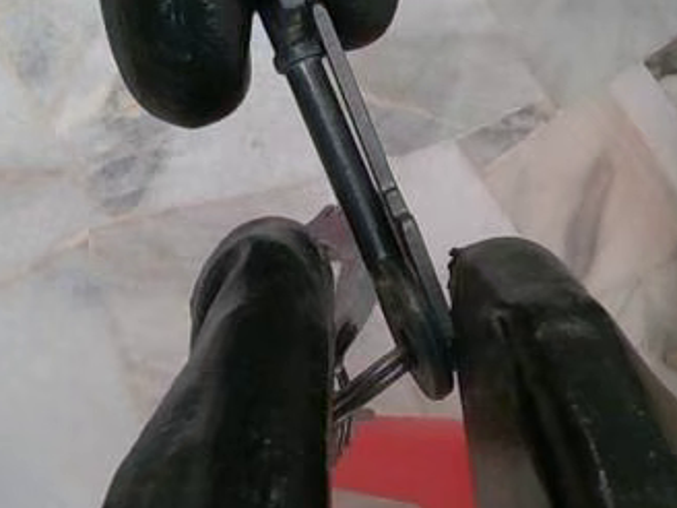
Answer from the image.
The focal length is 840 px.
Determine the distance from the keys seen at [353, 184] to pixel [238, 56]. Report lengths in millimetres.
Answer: 20 millimetres
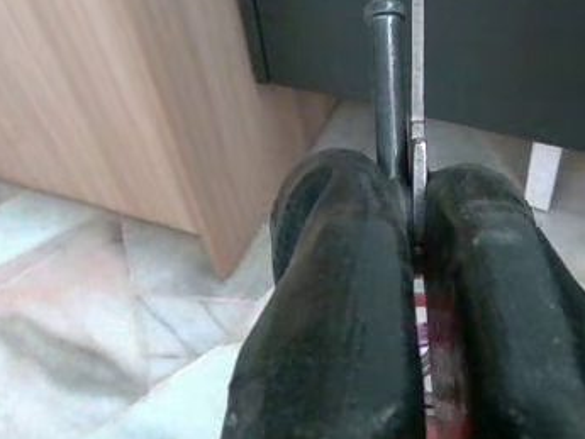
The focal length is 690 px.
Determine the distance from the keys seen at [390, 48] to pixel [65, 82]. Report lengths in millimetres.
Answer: 708 millimetres
